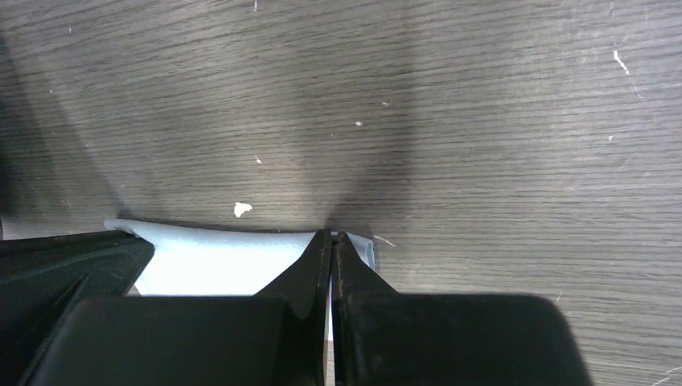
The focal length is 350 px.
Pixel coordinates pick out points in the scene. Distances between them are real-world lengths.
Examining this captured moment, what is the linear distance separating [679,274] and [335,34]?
0.475 feet

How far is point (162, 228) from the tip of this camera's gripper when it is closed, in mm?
88

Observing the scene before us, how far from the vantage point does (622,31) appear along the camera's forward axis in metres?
0.093

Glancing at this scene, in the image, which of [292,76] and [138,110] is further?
[138,110]

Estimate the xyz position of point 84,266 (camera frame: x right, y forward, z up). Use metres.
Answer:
(-0.107, 0.146, -0.029)

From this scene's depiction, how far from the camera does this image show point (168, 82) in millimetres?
135

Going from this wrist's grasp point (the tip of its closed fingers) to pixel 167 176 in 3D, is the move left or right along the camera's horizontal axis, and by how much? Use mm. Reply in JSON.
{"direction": "left", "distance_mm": 74}

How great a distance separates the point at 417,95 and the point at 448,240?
5.8 centimetres

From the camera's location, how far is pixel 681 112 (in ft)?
0.323

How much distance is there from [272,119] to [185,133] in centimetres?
4.1

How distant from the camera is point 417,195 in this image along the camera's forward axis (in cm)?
13.1

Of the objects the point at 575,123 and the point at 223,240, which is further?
the point at 223,240

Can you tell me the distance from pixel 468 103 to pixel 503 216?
45 mm

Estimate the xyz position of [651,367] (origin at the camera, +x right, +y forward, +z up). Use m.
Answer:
(0.130, 0.142, -0.070)

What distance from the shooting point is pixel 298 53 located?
11.7 cm

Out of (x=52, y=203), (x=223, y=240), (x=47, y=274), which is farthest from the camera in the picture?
(x=52, y=203)

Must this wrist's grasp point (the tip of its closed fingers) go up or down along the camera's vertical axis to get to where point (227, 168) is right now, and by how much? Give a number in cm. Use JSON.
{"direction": "up", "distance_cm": 3.0}

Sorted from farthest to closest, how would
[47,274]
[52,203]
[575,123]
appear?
[52,203] → [47,274] → [575,123]

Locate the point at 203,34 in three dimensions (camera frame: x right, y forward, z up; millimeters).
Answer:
(-47, 122, 57)

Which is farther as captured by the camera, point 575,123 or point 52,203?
point 52,203

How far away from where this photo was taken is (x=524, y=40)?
99mm

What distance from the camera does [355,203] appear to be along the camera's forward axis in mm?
140

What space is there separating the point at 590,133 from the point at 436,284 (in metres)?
0.080

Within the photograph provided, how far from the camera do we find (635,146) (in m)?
0.105

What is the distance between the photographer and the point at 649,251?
120 millimetres

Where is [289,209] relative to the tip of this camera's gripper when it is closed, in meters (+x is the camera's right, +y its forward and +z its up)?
(-0.017, 0.000, 0.013)

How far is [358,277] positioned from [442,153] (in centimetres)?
5.6
